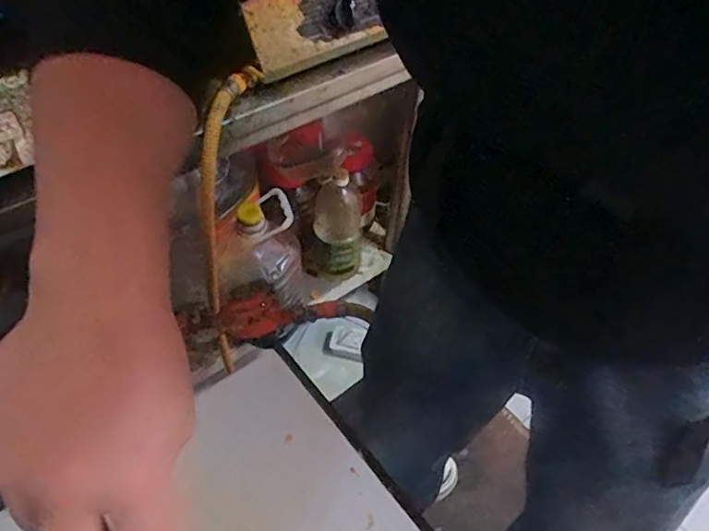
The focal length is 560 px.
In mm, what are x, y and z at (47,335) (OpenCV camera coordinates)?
(-133, 30, 243)

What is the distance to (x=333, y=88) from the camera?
0.797m

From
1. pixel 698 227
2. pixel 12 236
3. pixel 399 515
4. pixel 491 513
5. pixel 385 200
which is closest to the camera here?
pixel 698 227

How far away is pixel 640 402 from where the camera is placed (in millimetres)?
458

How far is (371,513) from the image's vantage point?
0.475 meters

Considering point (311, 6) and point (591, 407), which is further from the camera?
point (311, 6)

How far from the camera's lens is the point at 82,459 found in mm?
216

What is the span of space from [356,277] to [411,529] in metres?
0.889

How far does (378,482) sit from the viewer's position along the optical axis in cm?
49.0

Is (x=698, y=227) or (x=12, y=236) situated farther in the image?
(x=12, y=236)

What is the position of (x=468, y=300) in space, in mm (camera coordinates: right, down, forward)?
(101, 32, 497)

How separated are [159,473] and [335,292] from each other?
107.3 centimetres

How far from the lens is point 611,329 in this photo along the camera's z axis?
0.430 meters

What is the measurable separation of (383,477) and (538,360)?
17.1 cm

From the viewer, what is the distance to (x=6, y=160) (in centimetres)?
58.3

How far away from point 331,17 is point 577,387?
564 mm

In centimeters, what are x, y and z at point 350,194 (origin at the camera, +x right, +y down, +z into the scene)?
(-0.9, -14.8, 116.0)

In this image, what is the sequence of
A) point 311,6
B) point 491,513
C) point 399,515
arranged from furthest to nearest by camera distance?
point 491,513 > point 311,6 > point 399,515

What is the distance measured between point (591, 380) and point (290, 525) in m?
0.274

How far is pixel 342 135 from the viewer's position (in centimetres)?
120.3

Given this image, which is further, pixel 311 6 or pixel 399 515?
pixel 311 6

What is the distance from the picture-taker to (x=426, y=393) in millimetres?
631

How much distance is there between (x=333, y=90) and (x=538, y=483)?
1.925ft
